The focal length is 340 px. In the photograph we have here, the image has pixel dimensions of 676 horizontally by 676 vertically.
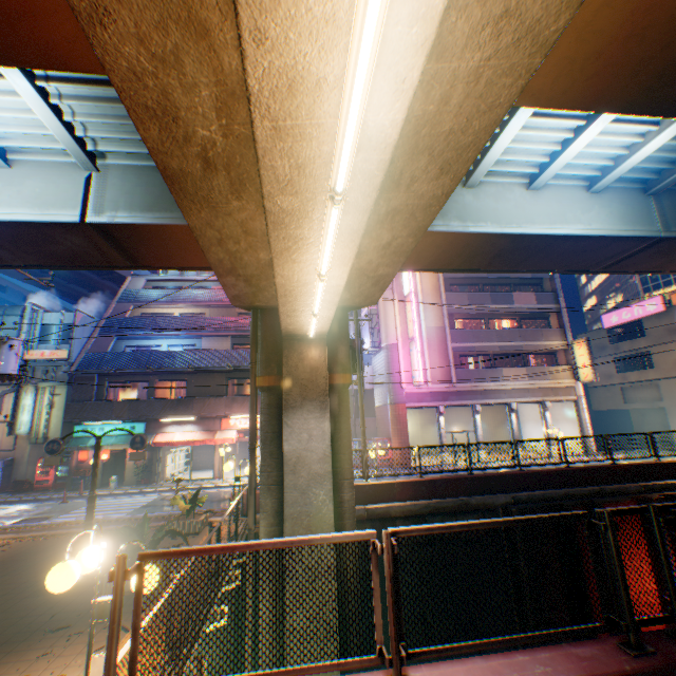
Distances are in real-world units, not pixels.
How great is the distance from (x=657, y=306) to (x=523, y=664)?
38.2 meters

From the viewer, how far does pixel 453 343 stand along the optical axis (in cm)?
2650

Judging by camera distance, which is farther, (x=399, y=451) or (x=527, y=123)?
(x=399, y=451)

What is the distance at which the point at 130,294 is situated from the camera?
2842cm

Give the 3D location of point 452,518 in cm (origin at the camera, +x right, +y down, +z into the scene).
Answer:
(453, 712, 1337)

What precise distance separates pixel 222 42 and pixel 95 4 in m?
1.00

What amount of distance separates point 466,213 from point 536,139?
2.04m

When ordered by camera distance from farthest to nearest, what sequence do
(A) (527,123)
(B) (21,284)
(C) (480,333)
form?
(B) (21,284), (C) (480,333), (A) (527,123)

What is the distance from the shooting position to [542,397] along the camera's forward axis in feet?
87.1

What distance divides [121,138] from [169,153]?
375 centimetres

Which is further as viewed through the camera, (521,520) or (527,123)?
(527,123)

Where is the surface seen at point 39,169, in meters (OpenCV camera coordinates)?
(-6.45, -3.64, 7.31)

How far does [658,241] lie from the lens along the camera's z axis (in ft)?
30.2

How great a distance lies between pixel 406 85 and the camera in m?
2.99

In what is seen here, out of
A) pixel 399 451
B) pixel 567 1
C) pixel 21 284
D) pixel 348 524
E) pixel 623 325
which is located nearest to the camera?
pixel 567 1

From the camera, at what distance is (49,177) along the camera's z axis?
729 cm

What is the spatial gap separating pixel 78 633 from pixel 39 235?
787cm

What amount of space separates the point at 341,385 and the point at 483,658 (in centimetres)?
861

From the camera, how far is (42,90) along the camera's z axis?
5871 mm

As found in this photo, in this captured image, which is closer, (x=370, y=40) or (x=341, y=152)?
(x=370, y=40)

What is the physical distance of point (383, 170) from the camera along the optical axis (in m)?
4.01

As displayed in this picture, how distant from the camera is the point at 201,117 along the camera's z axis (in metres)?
3.91

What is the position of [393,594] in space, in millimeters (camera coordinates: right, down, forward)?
(537, 2481, 3273)
